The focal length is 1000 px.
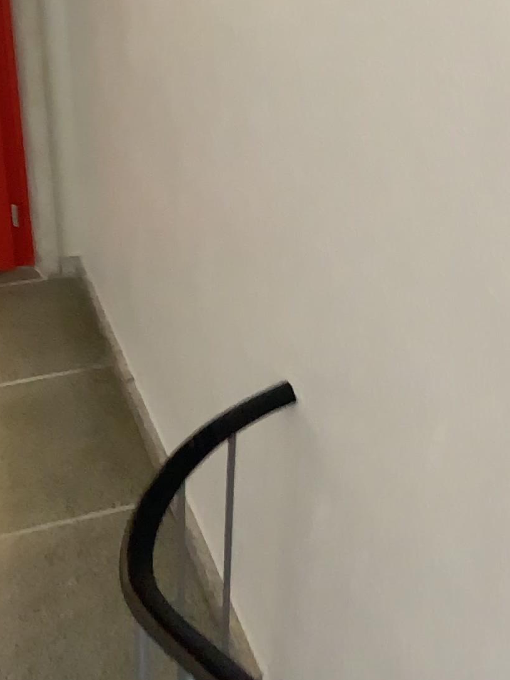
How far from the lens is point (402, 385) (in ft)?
4.53

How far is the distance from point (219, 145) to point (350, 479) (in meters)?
0.73

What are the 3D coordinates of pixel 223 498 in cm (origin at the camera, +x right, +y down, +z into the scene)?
(-7, 33, 211)

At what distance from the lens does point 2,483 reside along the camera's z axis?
9.52ft

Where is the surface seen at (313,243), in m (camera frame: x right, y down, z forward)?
(0.09, -0.15, 1.60)

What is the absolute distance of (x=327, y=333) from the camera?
1.61 metres

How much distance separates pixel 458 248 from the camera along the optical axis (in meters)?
1.18

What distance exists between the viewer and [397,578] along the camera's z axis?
4.96ft

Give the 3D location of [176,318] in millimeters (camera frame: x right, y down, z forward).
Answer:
(-195, -52, 2492)

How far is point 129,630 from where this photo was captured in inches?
98.2

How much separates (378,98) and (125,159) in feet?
5.28

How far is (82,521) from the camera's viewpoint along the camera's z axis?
2793 millimetres

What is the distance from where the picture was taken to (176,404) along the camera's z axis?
2629mm

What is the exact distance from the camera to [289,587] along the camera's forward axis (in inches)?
79.3
